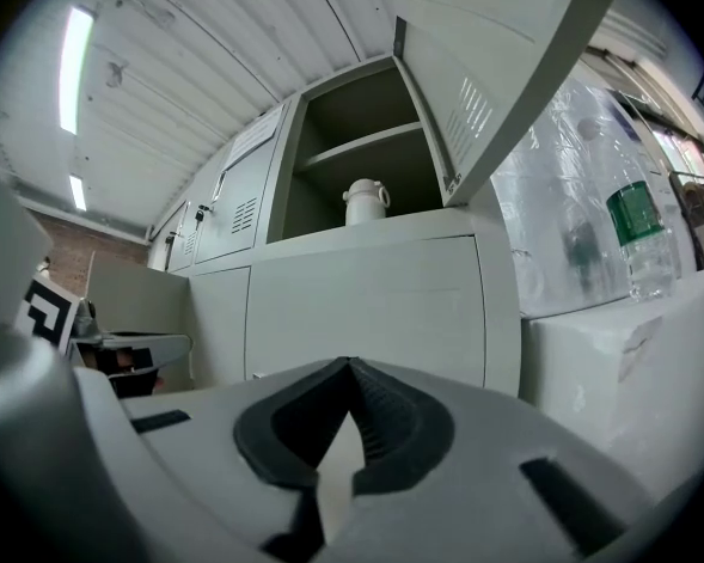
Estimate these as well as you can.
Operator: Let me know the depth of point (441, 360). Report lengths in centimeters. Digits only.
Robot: 13.6
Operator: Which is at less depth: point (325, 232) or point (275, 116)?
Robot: point (325, 232)
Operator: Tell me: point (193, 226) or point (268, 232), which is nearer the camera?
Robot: point (268, 232)
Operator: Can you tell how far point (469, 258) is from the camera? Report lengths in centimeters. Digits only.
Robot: 13.9
